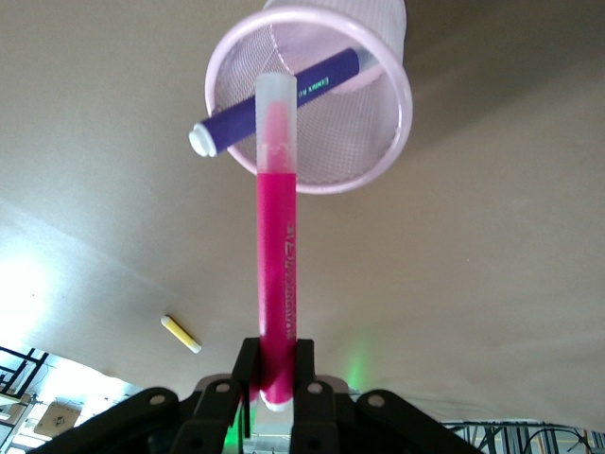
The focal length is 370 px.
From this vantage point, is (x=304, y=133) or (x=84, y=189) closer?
(x=304, y=133)

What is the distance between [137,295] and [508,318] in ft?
1.753

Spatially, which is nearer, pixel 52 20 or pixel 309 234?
pixel 52 20

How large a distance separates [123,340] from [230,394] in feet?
2.623

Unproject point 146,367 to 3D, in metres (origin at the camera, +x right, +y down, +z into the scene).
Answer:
(-0.412, 0.360, 0.942)

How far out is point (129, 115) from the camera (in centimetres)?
30.0

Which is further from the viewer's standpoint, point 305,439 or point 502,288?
point 502,288

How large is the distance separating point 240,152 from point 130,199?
0.861 feet

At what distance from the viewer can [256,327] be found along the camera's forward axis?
0.592 m

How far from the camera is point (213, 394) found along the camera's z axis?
0.114 metres

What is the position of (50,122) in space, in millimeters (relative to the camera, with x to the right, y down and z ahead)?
(-228, -95, 324)

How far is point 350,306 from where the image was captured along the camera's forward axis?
0.478 metres

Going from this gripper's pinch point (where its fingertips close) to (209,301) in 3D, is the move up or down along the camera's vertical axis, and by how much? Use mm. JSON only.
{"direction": "down", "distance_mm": 50}

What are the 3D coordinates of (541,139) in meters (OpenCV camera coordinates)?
(0.161, -0.060, 0.246)

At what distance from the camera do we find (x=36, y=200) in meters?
0.427

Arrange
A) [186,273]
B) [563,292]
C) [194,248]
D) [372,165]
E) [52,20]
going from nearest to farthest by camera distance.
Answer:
1. [372,165]
2. [52,20]
3. [563,292]
4. [194,248]
5. [186,273]

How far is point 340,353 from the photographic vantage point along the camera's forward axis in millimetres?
607

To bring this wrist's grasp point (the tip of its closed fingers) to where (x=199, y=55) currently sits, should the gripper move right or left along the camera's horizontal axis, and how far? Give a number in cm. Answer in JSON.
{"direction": "left", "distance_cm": 6.1}

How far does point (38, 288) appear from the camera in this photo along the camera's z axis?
2.132ft

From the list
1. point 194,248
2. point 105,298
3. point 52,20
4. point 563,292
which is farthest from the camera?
point 105,298

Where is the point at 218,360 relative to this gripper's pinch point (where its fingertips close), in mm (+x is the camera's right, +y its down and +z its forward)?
(-171, 219, 605)

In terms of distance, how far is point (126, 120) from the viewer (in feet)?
1.003

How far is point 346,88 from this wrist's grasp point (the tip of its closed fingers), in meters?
0.153

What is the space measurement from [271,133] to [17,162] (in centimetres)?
38.5

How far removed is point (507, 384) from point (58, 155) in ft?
2.252

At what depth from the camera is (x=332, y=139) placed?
0.196 m

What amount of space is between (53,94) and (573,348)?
621 mm
